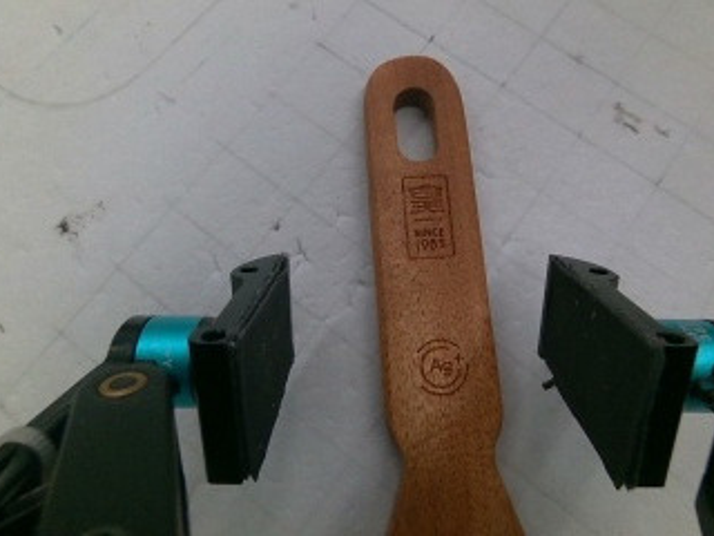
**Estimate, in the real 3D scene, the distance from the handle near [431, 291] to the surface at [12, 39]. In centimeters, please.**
About 13.5 cm

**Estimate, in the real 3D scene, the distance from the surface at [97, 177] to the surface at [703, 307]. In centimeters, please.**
About 15.4 cm

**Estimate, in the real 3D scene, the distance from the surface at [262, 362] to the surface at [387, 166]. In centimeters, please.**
About 5.9 cm

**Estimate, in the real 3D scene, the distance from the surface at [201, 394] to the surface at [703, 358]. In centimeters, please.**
About 7.3 cm

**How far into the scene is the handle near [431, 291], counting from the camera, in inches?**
About 4.2 in

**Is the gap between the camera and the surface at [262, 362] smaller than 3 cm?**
No

